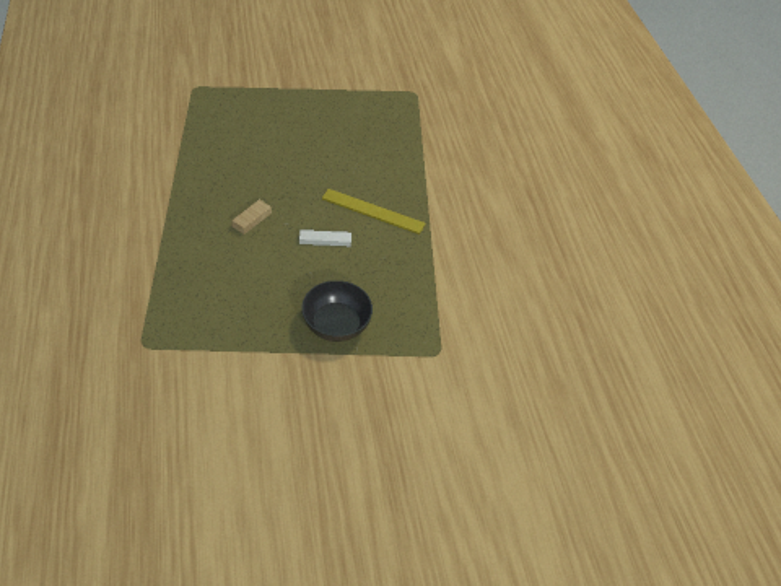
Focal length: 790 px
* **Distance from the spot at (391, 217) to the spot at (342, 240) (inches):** 3.3
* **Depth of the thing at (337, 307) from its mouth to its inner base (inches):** 1.0
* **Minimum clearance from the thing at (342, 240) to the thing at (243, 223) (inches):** 2.3
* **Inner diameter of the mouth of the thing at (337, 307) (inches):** 3.3
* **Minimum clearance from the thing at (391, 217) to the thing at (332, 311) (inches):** 5.9
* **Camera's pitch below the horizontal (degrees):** 50
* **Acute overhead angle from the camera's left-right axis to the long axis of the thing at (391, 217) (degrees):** 23
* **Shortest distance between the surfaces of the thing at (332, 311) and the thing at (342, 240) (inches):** 3.6
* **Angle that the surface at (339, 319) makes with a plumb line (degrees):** 90
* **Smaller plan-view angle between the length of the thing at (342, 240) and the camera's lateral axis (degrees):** 0
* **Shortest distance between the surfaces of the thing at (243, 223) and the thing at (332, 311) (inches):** 6.0
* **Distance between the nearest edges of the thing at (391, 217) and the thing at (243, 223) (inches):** 3.0
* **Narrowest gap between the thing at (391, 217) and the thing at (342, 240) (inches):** 1.9
